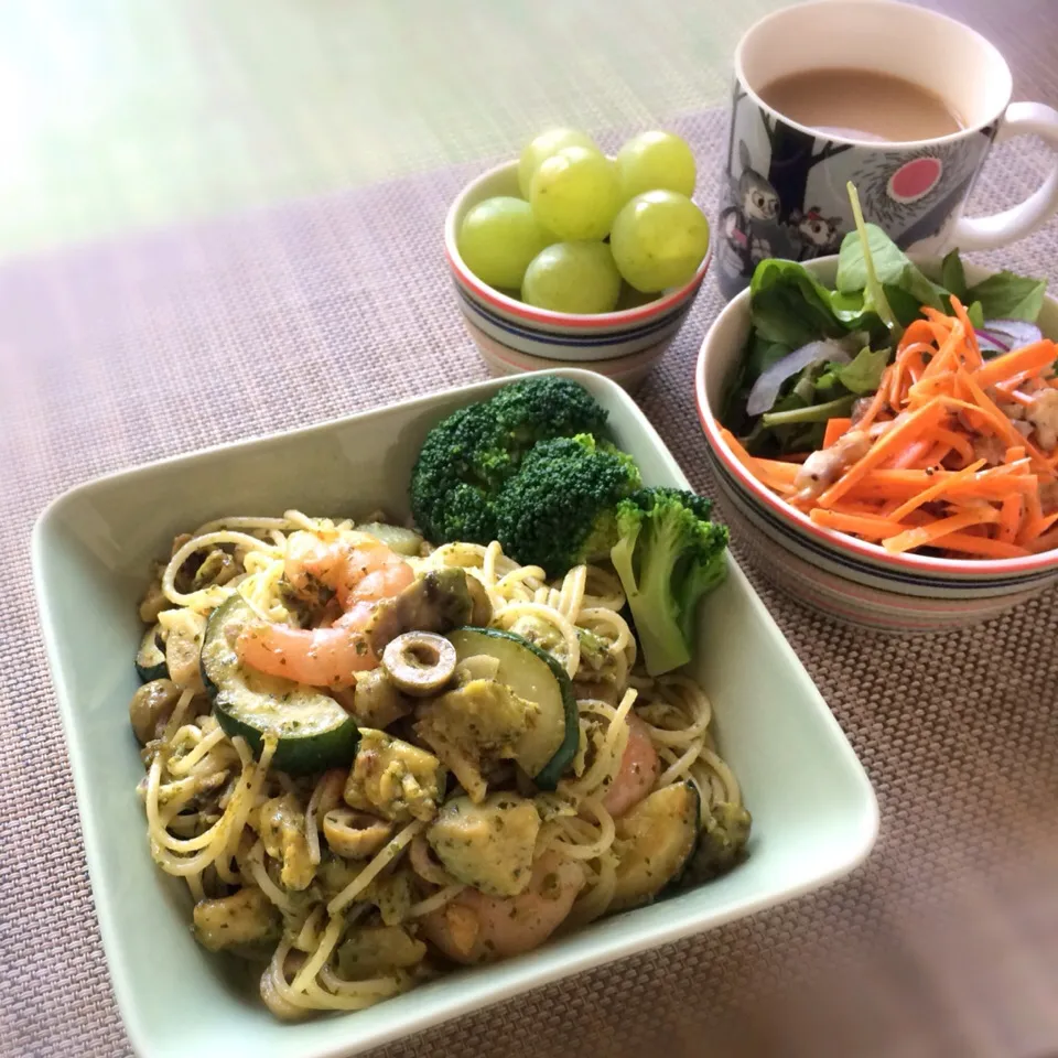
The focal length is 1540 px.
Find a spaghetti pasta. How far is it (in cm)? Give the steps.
Position in the image: (400, 876)
Edge pixels: (149, 832), (709, 718)
Apparent size = √((709 - 149)² + (832 - 718)²) = 571 px
True size ≈ 14.9 cm
Depth = focal length × true size / apparent size = 1540 × 14.9 / 571 = 40.2 cm
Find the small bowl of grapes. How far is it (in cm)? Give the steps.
Position in the image: (579, 252)
Edge pixels: (462, 310), (691, 197)
Apparent size = √((691 - 462)² + (310 - 197)²) = 255 px
True size ≈ 8.4 cm
Depth = focal length × true size / apparent size = 1540 × 8.4 / 255 = 50.7 cm
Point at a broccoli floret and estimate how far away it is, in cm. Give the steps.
Position in the image: (492, 454)
Edge pixels: (414, 518), (571, 381)
Apparent size = √((571 - 414)² + (518 - 381)²) = 208 px
True size ≈ 6.2 cm
Depth = focal length × true size / apparent size = 1540 × 6.2 / 208 = 45.9 cm
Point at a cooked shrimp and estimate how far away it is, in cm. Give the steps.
Position in the image: (345, 634)
Edge pixels: (281, 676), (378, 541)
Apparent size = √((378 - 281)² + (676 - 541)²) = 166 px
True size ≈ 4.4 cm
Depth = focal length × true size / apparent size = 1540 × 4.4 / 166 = 40.8 cm
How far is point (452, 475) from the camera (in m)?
0.460
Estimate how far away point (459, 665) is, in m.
0.397
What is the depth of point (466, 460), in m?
0.459
